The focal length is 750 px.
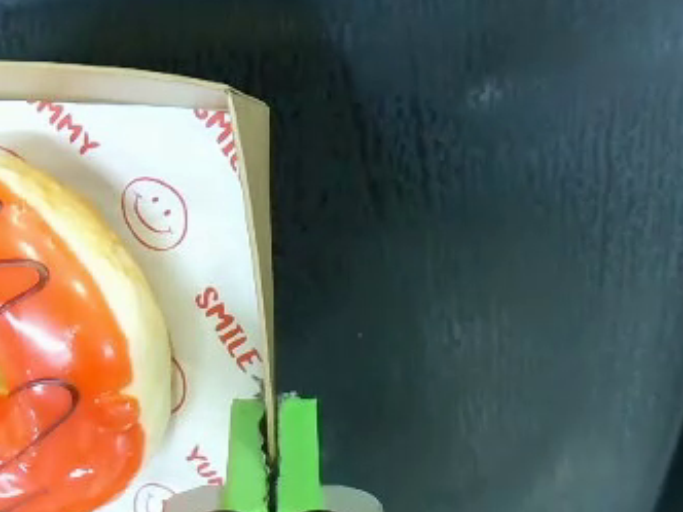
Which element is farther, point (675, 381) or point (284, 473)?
point (675, 381)

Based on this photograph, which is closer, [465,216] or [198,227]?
[198,227]

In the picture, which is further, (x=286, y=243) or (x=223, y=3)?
(x=286, y=243)

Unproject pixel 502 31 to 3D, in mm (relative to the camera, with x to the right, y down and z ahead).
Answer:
(44, -60, 192)

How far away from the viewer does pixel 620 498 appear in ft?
0.842

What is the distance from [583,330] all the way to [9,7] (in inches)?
7.86

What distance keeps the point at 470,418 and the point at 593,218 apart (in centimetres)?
7.7

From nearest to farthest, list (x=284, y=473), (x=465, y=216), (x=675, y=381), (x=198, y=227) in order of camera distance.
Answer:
1. (x=284, y=473)
2. (x=198, y=227)
3. (x=465, y=216)
4. (x=675, y=381)

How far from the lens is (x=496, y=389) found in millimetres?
237

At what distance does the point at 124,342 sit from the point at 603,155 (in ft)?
0.466

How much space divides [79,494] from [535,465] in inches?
6.34

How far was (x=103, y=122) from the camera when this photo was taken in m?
0.139

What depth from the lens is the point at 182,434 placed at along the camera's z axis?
0.538 feet

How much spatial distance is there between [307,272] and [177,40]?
3.05 inches

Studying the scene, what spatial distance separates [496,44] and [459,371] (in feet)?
0.335

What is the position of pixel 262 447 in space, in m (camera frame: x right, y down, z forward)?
(-0.013, 0.033, 0.126)

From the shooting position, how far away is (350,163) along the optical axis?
0.208 metres

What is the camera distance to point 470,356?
0.232 metres

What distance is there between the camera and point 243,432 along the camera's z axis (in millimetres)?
128

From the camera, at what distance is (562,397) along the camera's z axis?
0.782 ft

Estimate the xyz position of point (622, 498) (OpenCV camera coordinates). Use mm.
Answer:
(106, 90, 257)

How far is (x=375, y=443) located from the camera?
24.7 centimetres

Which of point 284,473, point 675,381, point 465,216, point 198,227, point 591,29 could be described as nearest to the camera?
point 284,473
